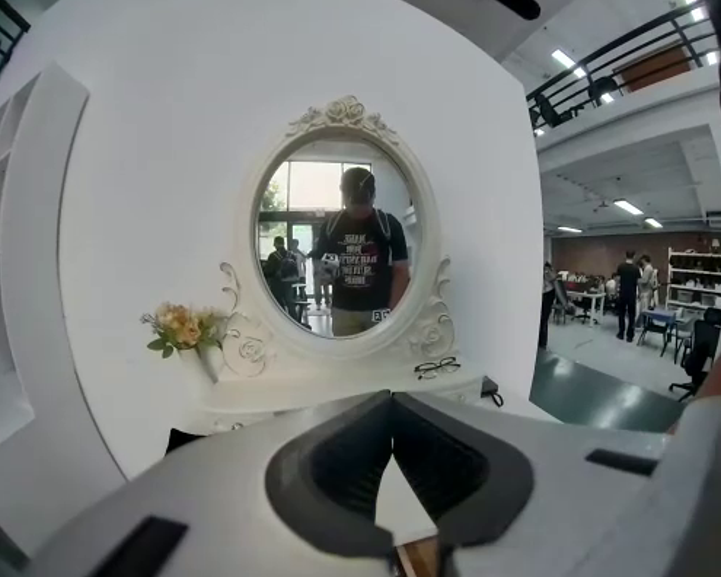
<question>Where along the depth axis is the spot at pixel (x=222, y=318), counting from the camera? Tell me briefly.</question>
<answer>Depth: 51.8 cm.</answer>
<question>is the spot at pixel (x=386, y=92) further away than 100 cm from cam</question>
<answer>no</answer>
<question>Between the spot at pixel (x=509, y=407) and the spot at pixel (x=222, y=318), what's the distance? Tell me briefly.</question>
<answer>79.7 cm</answer>
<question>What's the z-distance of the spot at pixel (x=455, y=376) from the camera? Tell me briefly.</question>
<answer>About 53.8 cm from the camera.</answer>
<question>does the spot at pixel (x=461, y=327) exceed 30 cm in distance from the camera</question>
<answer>yes</answer>
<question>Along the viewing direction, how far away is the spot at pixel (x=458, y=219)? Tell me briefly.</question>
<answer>Somewhere near 60.9 cm.</answer>
